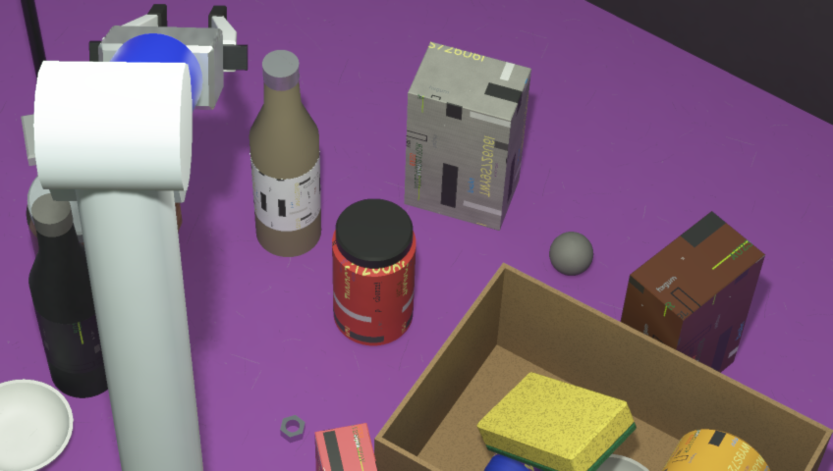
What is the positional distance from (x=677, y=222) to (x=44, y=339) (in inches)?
23.13

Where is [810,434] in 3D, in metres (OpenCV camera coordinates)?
(0.312, 0.158, 1.515)

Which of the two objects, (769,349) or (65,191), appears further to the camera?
(769,349)

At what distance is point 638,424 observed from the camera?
1.64 metres

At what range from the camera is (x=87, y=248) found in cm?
110.8

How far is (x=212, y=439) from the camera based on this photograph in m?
1.62

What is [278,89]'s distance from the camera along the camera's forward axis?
156.9 centimetres

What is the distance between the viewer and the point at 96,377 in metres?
1.62

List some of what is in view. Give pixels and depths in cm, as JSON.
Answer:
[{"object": "bottle", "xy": [285, 163], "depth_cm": 162.3}, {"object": "box", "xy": [696, 292], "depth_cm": 152.3}]

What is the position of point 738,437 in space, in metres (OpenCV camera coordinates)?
(0.265, 0.166, 1.574)

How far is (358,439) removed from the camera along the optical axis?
1.42 metres

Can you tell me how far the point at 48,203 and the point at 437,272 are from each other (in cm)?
39.9

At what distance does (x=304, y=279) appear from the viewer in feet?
5.64

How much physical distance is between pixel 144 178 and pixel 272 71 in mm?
542

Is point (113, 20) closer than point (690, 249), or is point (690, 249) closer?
point (690, 249)

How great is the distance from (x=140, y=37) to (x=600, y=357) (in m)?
0.53

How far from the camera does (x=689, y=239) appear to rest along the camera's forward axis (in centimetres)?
155.4
